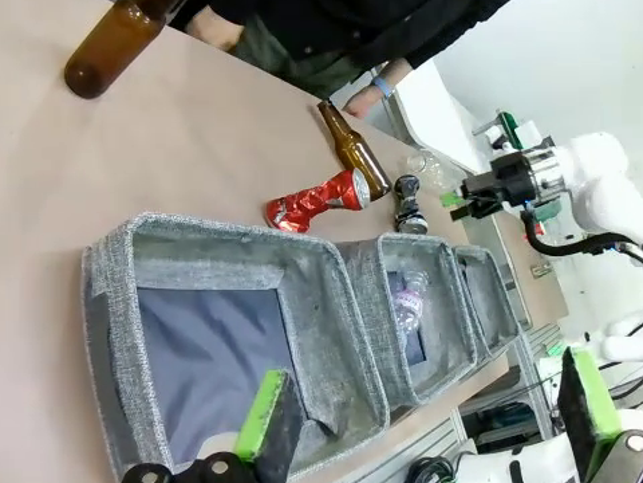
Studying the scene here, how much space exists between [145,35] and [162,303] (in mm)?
243

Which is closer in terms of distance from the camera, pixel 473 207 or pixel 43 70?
pixel 43 70

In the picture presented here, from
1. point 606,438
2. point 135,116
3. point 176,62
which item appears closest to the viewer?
point 606,438

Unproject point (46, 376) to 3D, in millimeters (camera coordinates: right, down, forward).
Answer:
(-209, 101, 317)

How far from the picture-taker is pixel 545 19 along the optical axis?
2339 mm

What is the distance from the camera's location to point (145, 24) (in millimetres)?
381

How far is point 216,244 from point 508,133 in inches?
74.47

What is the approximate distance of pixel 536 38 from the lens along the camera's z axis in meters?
2.48

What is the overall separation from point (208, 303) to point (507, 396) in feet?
5.99

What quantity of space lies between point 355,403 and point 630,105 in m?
3.40

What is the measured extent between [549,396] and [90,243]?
1.98 meters

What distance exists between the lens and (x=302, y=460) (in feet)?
1.41

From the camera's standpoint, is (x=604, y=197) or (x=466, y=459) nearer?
(x=604, y=197)

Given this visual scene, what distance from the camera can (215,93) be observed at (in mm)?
614

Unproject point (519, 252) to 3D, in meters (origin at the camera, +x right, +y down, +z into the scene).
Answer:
(0.898, 0.052, 2.088)

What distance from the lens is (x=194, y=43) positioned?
24.26 inches

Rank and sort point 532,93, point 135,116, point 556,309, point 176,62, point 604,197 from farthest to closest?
1. point 532,93
2. point 556,309
3. point 604,197
4. point 176,62
5. point 135,116

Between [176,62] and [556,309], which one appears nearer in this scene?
[176,62]

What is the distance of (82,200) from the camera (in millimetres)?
402

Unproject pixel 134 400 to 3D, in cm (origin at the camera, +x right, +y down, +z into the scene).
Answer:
(-13.1, 11.0, 31.1)

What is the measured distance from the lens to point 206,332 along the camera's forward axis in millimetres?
453

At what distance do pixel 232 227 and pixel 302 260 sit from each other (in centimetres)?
15.5

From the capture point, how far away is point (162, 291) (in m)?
0.43
